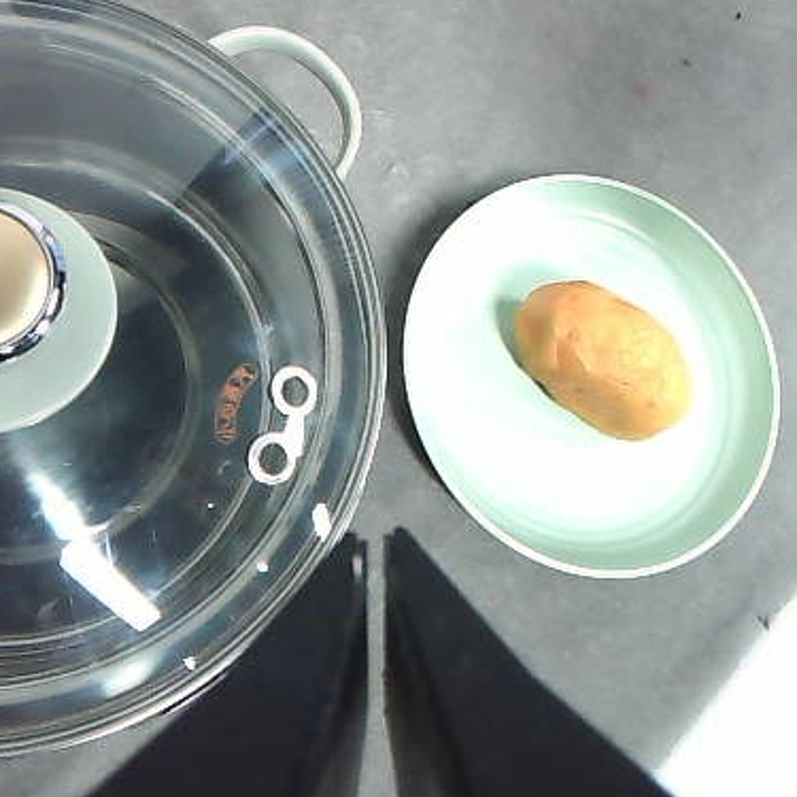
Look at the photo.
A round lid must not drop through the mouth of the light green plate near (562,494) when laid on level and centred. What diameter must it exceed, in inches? 8
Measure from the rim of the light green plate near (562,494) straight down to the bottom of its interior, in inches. 1
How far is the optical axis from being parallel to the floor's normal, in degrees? 19
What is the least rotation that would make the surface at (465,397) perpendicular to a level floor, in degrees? 87
